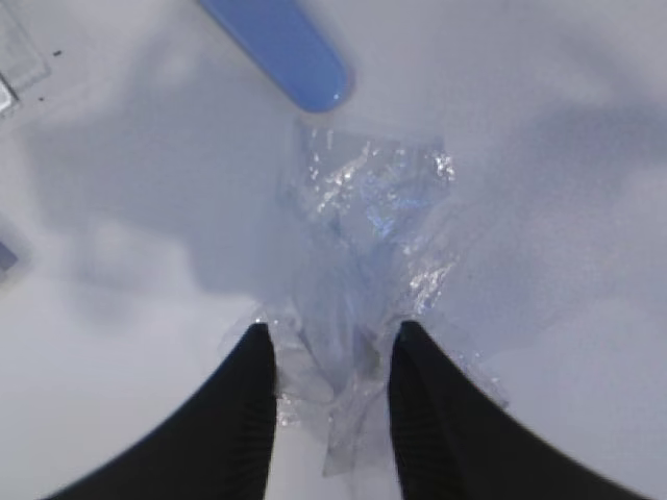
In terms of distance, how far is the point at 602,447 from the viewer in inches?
6.76

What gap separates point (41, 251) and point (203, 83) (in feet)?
0.208

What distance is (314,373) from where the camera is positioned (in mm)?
143

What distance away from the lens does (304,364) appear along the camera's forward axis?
0.464ft

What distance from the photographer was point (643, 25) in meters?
0.125

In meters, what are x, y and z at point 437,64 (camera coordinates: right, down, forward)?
(0.025, -0.041, 0.126)

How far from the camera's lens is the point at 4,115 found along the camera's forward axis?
0.125 m

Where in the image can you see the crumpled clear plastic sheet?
[365,208]

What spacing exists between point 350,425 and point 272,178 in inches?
3.04

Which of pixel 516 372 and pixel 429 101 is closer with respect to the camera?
pixel 429 101

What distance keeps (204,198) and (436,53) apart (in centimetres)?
6.9

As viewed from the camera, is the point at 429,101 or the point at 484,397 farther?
the point at 429,101

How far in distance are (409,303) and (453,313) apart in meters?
0.014

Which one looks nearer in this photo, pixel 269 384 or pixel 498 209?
pixel 269 384

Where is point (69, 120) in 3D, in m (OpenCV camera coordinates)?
(-0.065, -0.027, 0.126)

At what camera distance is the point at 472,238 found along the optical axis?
0.143 meters

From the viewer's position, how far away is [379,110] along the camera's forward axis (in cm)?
12.9

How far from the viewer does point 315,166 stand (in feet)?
0.437
